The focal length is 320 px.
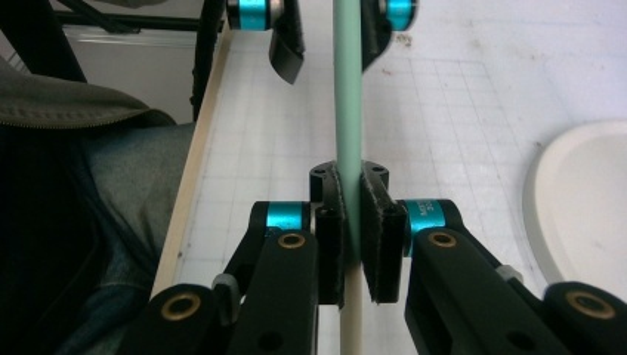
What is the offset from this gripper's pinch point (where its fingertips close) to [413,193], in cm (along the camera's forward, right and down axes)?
(11.1, 6.0, 0.5)

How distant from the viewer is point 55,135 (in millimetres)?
317

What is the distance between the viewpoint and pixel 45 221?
0.838 ft

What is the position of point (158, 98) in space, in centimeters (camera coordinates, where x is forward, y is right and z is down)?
(115.4, -55.8, -28.3)

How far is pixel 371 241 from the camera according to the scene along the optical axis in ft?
0.279

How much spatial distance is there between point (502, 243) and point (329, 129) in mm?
143

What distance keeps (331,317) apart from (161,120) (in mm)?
336

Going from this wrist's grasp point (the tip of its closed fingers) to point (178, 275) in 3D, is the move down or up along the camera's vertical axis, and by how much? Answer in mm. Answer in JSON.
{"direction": "down", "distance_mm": 52}

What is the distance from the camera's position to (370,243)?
8.6cm

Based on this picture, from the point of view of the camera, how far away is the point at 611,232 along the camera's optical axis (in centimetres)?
20.1

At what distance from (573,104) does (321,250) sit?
31.1cm

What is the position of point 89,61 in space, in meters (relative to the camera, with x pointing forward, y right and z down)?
(1.244, -0.875, -0.451)

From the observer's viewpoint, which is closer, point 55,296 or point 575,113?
point 55,296

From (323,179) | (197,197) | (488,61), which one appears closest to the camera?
(323,179)

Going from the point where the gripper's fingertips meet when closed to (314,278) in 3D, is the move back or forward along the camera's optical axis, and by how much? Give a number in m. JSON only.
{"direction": "back", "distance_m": 0.053}

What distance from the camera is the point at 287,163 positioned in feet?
0.764

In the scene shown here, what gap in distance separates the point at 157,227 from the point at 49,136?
5.34 inches

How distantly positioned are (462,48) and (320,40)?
141mm

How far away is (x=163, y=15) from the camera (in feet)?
4.648

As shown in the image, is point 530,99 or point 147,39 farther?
point 147,39

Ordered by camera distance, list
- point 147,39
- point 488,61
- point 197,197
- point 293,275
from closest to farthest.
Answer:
point 293,275
point 197,197
point 488,61
point 147,39

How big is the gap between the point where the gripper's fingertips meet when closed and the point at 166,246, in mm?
137

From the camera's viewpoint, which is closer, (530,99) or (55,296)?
(55,296)

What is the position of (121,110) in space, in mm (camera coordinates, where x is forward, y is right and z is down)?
(371, -223, -78)

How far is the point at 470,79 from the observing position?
0.955 ft

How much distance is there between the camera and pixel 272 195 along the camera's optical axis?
8.61 inches

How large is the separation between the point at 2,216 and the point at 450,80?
0.370 metres
